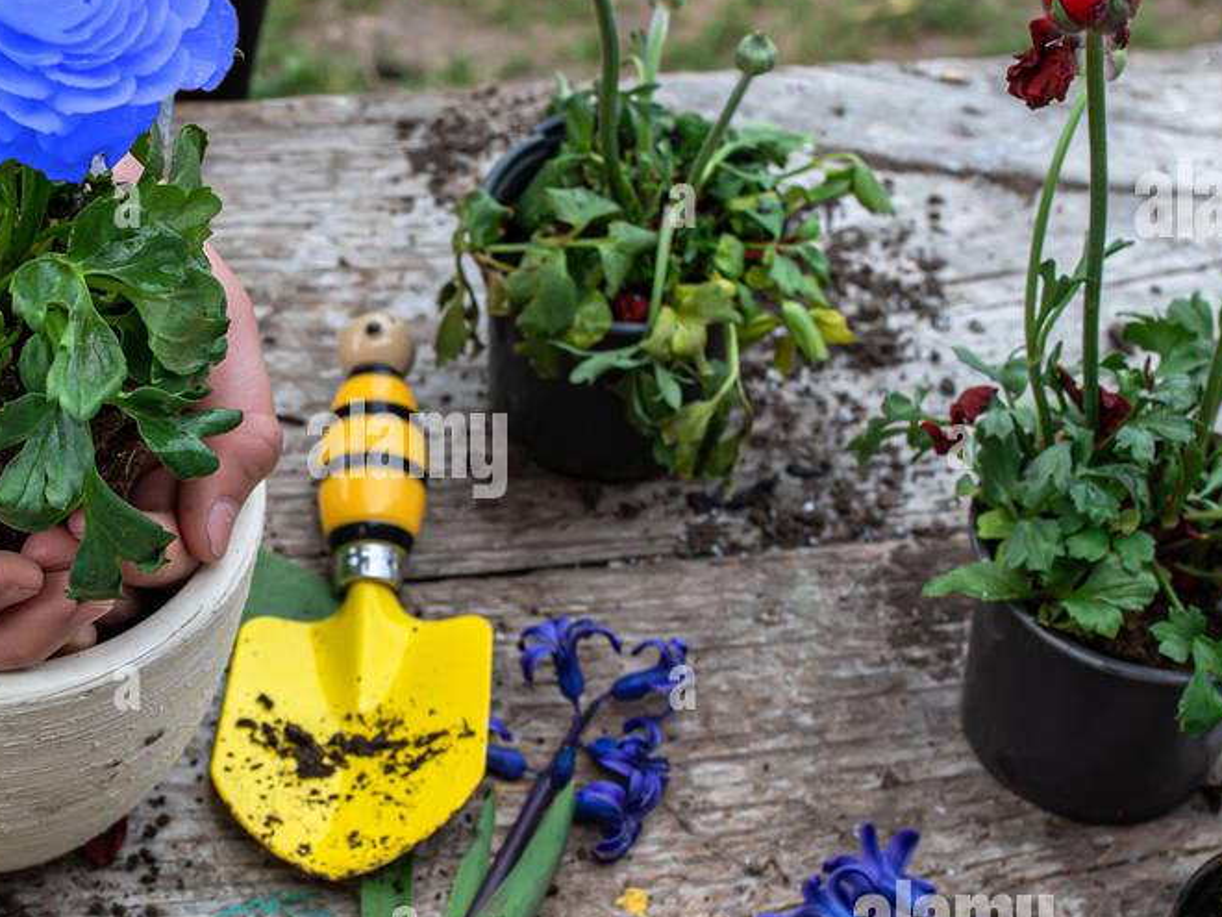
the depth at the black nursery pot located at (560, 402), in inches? I'd say 43.1 in.
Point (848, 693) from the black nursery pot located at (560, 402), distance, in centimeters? They're about 14.3 cm apart.
